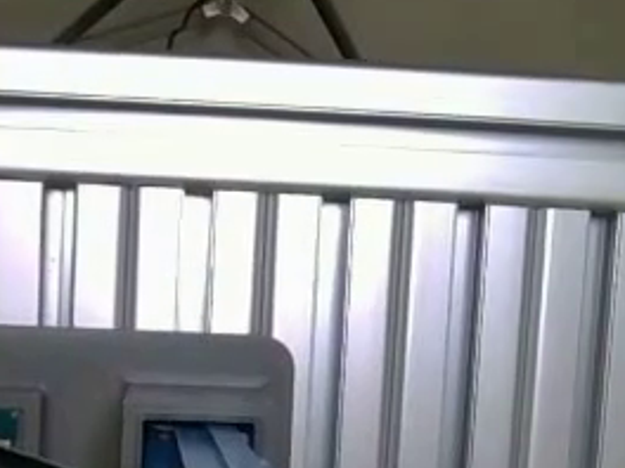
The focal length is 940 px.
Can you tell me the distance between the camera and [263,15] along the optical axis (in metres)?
1.066

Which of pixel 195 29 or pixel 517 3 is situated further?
pixel 517 3

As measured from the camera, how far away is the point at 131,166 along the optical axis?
0.880 feet

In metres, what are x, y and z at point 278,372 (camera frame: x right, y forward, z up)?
(-0.010, 0.263, -0.039)

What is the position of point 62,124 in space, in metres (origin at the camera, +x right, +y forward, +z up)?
(-0.072, 0.267, 0.031)

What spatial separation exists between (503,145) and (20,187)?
0.141m

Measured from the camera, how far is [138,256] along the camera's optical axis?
0.267 meters

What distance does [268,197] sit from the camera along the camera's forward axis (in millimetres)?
276

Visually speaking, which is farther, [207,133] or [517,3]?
[517,3]

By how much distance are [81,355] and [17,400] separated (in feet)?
0.072

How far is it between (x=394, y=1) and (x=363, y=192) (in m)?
0.966

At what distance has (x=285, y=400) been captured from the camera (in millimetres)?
263

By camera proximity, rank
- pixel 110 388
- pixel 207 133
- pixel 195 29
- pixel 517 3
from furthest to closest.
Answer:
pixel 517 3 → pixel 195 29 → pixel 207 133 → pixel 110 388

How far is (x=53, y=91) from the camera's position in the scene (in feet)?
0.869

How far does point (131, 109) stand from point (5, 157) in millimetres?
38

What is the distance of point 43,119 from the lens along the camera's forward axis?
267mm

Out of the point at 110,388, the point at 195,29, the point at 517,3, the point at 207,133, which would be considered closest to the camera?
the point at 110,388

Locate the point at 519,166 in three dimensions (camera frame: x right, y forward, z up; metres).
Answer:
(0.060, 0.288, 0.019)

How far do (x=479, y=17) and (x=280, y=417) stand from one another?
3.383 feet

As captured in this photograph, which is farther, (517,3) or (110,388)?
(517,3)

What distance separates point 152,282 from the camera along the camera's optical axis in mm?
267

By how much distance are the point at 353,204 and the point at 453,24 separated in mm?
978

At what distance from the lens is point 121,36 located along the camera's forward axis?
103.1 centimetres
